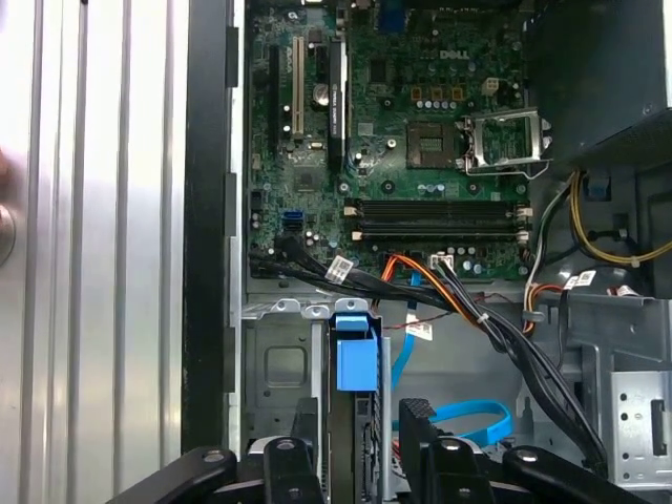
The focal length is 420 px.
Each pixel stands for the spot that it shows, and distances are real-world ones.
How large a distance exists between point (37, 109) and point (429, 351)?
42.1 centimetres

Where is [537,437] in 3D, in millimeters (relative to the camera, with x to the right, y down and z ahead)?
(175, 155, 355)

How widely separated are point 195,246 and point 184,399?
7.2 cm

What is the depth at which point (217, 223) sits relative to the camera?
20.0cm

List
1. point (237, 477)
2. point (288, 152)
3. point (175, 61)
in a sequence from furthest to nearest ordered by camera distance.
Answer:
point (175, 61) → point (288, 152) → point (237, 477)

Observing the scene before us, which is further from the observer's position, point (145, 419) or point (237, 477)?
point (145, 419)

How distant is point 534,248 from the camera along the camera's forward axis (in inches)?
14.54

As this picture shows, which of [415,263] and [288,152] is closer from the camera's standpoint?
[415,263]

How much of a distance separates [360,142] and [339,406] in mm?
232

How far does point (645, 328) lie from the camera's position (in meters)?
0.235

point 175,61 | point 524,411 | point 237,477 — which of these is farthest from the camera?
point 175,61

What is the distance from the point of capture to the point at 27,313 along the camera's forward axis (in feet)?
1.201

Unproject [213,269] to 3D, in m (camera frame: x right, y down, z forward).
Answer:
(-0.057, 0.006, 0.199)

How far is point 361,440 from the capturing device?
0.718 ft

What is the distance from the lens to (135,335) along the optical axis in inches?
14.51

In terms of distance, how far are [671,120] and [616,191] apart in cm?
15.1

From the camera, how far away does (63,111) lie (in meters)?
0.378

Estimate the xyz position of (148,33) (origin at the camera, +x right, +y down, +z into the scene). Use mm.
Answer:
(-173, -209, 385)

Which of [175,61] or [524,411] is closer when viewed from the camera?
[524,411]

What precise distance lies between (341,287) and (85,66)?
319mm

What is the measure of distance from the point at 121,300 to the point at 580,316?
37.3cm

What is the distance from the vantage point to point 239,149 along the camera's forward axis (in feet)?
0.686

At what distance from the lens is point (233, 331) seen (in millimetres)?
204
